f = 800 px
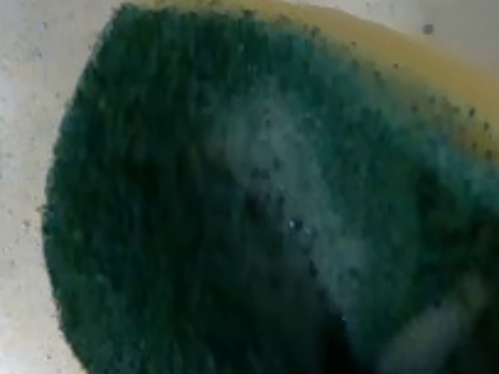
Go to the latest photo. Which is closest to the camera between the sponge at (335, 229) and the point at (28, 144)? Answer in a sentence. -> The sponge at (335, 229) is closer to the camera.
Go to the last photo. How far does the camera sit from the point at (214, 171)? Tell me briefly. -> Estimated at 3.4 inches.
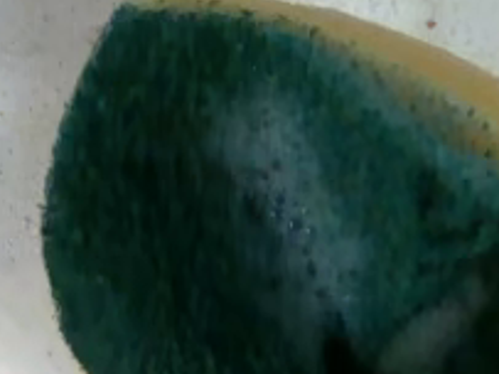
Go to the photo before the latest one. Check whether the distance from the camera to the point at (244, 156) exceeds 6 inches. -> no
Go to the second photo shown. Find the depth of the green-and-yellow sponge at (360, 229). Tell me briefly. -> About 3.2 inches.
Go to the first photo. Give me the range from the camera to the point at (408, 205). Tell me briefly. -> Close to 3.3 inches.
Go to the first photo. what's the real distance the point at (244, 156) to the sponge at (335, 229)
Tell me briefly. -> roughly 0.5 inches
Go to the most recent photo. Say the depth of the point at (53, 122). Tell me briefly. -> Roughly 6.1 inches.
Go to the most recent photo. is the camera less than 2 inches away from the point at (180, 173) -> no
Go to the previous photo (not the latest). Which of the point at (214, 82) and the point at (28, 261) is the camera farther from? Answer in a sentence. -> My answer is the point at (28, 261).
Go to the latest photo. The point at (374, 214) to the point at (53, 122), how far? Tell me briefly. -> Somewhere around 3.6 inches.
